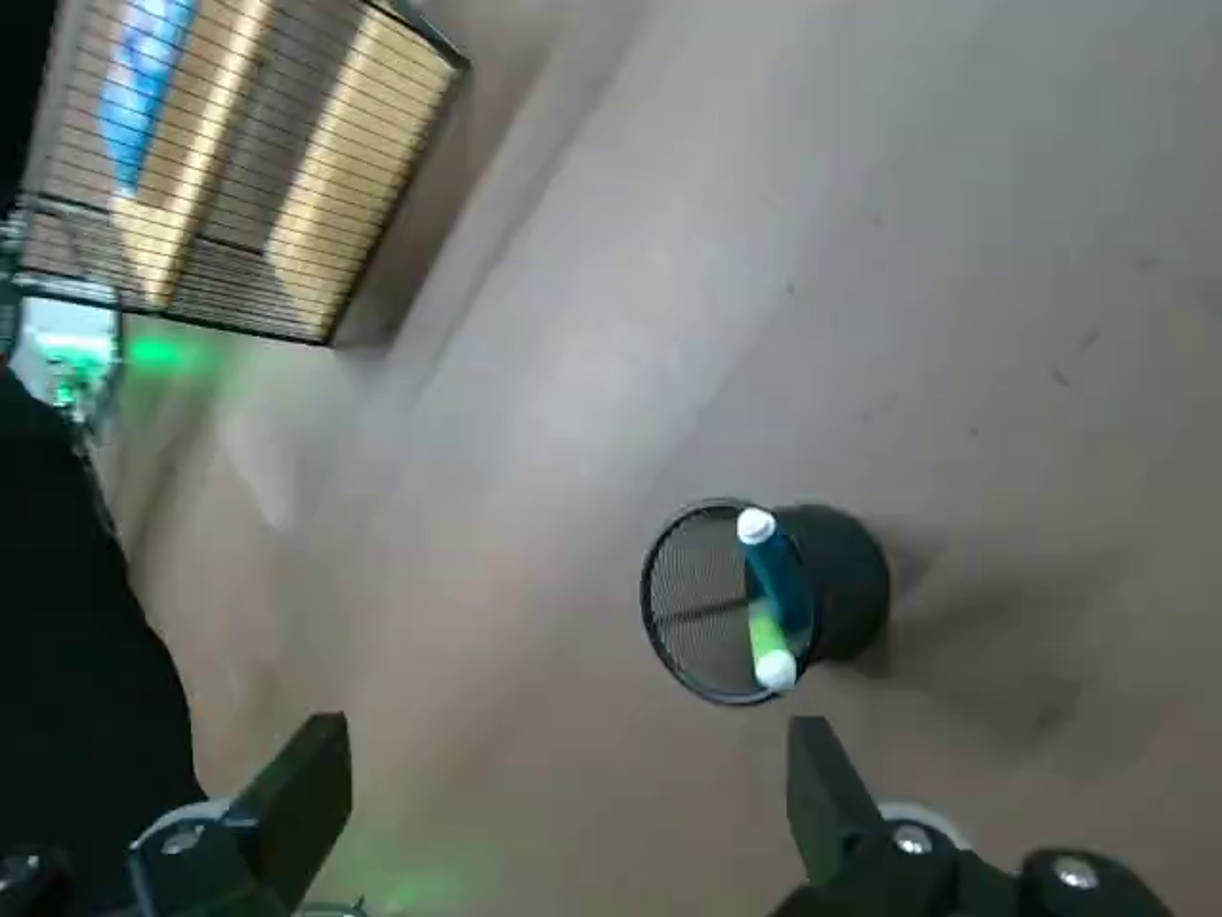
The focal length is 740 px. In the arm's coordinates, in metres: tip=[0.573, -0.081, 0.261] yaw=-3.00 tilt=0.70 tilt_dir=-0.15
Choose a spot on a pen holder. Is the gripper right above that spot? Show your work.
Pen holder: pixel (841, 583)
Spot straight below the gripper: (934, 600)
Error right in the picture ≈ -0.026 m
Error up in the picture ≈ 0.011 m
Picture right, in the arm's axes = (cos(yaw), sin(yaw)) = (cos(-3.00), sin(-3.00)) = (-0.990, -0.141)
Picture up, in the arm's axes = (-sin(yaw), cos(yaw)) = (0.141, -0.990)
Move = error right · picture right + error up · picture up = -0.026 · (-0.990, -0.141) + 0.011 · (0.141, -0.990) = (0.027, -0.007) m
New position = tip + move = (0.573, -0.081) + (0.027, -0.007) = (0.600, -0.088) m
Distance to move = √(0.027² + (-0.007)²) = 0.028 m
Lined up (within 0.02 m)? 0.028 ≥ 0.02, so no
